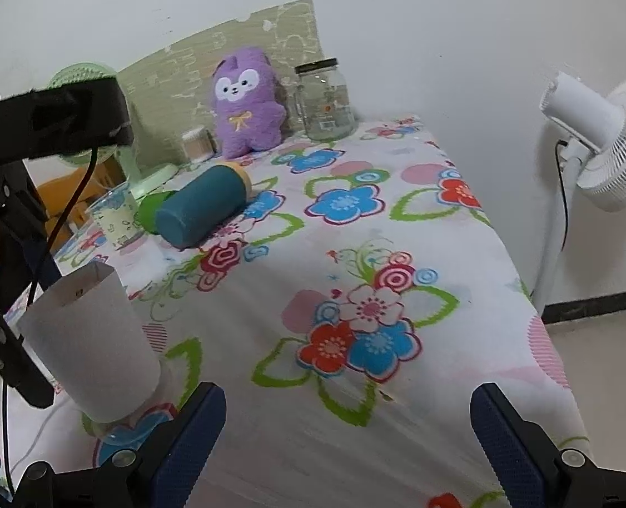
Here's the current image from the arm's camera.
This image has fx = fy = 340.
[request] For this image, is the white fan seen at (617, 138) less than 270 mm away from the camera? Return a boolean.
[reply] False
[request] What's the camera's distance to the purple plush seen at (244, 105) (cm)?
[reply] 58.8 cm.
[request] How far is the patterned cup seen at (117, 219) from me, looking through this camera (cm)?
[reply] 40.7 cm.
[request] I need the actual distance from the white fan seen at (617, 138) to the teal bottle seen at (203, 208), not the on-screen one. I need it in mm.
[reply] 656 mm.
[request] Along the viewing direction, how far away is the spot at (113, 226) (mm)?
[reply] 408 mm.
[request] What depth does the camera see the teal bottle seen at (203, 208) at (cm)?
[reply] 34.7 cm.
